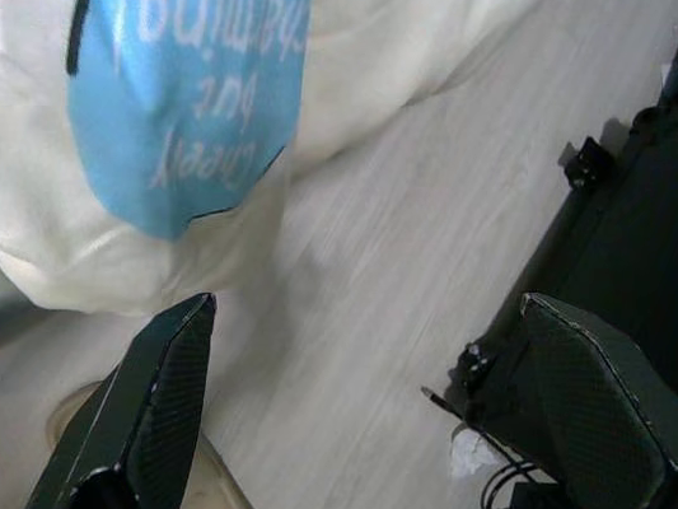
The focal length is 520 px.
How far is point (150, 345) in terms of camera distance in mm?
85

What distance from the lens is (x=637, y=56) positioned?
781 mm

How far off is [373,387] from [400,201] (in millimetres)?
237

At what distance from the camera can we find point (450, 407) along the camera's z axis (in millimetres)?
705

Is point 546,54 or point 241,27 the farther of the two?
point 546,54

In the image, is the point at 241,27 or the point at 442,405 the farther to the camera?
the point at 442,405

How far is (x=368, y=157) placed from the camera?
61.1 cm

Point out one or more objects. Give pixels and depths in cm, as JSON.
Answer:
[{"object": "wood floor", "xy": [425, 197], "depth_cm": 65.1}]

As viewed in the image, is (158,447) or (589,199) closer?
(158,447)

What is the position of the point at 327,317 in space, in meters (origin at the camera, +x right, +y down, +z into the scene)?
(-0.015, 0.075, 0.613)

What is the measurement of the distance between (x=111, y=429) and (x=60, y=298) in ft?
0.19

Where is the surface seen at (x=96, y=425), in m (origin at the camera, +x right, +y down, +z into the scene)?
(-0.034, 0.024, 0.071)

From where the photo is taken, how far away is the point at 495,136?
685mm

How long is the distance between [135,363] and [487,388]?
625 millimetres

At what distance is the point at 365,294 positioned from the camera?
2.074 ft

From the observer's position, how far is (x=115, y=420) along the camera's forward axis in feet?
0.23

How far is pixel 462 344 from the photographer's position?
2.317 feet

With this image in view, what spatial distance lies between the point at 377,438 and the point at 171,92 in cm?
63.6
